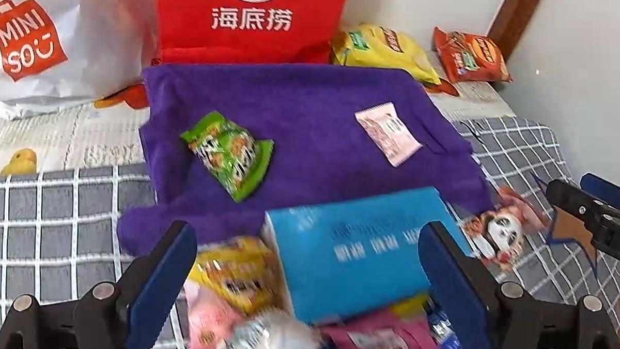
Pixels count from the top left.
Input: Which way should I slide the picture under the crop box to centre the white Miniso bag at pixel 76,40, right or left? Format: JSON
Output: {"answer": "right"}
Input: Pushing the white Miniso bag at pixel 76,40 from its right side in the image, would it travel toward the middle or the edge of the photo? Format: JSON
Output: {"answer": "the edge"}
